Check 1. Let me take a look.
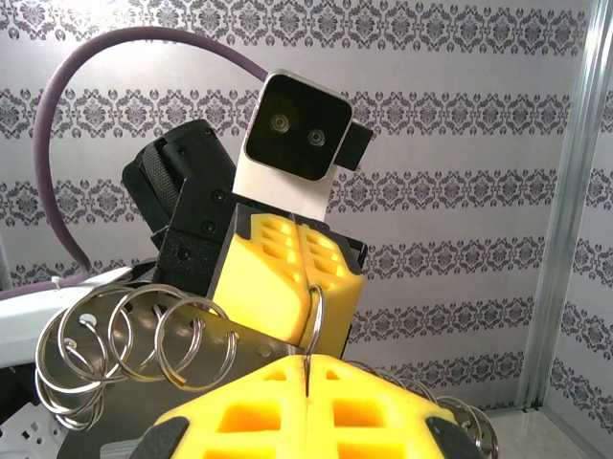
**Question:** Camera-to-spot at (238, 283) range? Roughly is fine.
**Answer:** 12 cm from the camera.

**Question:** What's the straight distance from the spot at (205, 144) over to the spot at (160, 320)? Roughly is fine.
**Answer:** That's roughly 16 cm.

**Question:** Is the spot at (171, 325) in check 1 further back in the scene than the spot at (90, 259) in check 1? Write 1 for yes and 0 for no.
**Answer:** 0

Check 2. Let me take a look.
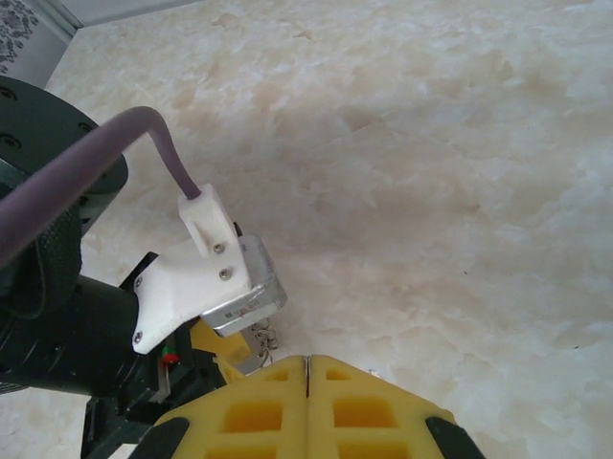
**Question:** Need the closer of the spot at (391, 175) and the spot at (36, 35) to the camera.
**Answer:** The nearer one is the spot at (391, 175).

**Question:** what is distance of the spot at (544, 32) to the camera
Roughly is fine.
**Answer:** Roughly 35 cm.

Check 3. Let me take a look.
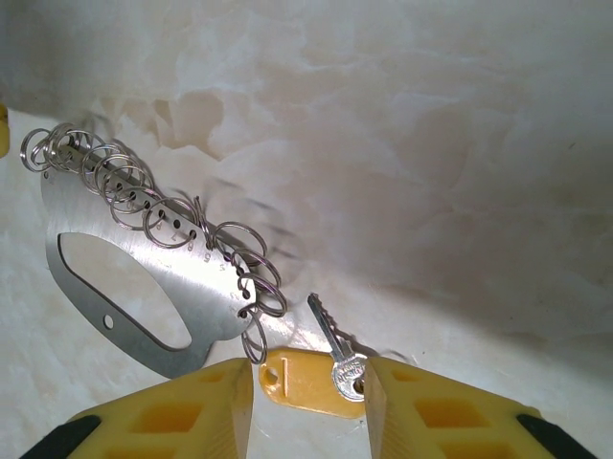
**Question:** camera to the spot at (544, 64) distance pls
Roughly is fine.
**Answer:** Depth: 11 cm.

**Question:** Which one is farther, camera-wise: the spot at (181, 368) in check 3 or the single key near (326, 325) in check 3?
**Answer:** The spot at (181, 368) in check 3.

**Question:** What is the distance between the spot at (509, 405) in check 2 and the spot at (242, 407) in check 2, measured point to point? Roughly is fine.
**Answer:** Close to 24 cm.

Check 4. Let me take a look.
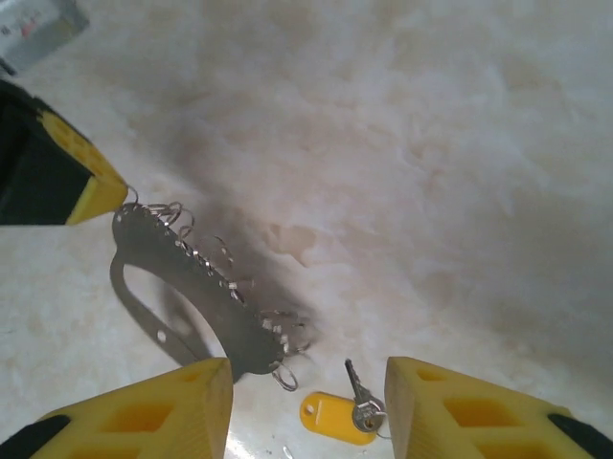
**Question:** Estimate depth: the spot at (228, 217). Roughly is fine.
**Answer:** Around 30 cm.

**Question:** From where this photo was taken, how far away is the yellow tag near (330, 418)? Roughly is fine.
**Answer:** The depth is 23 cm.

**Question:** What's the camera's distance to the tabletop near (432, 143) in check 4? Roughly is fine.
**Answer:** The camera is 26 cm from the tabletop near (432, 143) in check 4.

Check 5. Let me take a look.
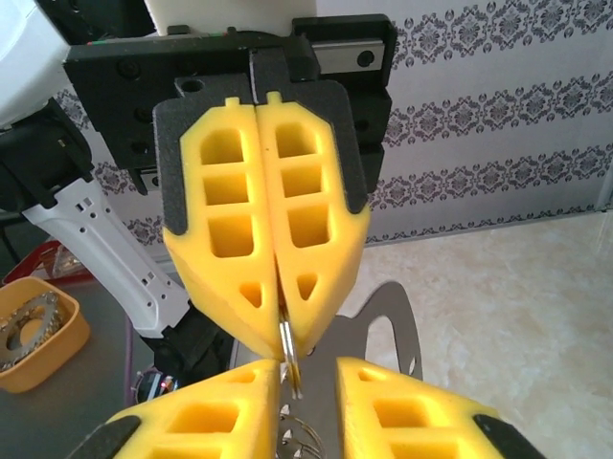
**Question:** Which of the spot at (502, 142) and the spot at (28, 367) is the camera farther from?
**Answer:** The spot at (502, 142).

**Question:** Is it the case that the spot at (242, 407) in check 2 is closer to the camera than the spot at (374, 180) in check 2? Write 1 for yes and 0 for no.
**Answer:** 1

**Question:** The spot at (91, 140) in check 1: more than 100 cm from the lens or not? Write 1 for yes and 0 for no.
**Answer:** 0

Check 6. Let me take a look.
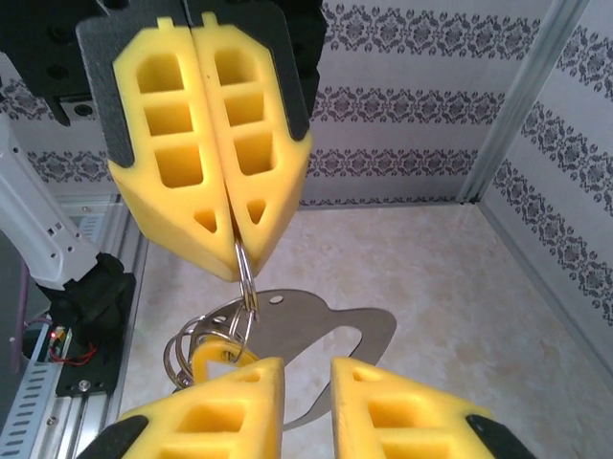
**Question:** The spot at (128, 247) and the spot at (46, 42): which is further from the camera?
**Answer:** My answer is the spot at (128, 247).

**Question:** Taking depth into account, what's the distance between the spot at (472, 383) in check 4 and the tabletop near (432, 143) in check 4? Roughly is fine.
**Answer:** 22 cm

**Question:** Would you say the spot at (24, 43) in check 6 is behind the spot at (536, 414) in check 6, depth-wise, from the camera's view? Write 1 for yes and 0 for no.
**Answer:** 0

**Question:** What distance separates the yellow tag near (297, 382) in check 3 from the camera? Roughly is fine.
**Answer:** Somewhere near 15 cm.

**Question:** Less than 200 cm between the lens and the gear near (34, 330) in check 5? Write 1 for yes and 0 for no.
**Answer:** 1

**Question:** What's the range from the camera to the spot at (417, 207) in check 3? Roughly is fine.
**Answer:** The depth is 13 cm.

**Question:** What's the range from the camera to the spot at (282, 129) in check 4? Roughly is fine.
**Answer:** Approximately 31 cm.

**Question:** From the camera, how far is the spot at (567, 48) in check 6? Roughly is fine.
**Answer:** The depth is 66 cm.

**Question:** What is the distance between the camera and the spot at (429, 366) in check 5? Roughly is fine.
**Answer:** Estimated at 51 cm.

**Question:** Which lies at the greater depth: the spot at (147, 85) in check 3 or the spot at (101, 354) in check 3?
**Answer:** The spot at (101, 354) in check 3 is the more distant one.

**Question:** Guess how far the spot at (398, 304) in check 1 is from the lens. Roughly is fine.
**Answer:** I'd estimate 75 cm.

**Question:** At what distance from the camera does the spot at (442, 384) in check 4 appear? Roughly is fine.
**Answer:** Roughly 7 cm.

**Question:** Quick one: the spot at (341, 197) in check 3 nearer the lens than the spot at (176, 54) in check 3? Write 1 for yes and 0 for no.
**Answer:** 1

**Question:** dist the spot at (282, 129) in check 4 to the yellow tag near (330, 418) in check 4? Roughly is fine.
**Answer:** Straight line: 22 cm.

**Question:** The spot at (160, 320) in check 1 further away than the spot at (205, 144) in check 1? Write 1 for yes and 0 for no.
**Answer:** 0

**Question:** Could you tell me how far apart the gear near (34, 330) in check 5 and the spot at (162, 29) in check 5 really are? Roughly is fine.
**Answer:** Somewhere around 76 cm.

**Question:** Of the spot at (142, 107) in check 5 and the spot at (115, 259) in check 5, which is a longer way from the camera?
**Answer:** Probably the spot at (115, 259) in check 5.

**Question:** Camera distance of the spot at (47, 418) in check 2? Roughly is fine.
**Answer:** About 38 cm.

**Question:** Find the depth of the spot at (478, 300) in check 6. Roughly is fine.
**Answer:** I'd say 66 cm.

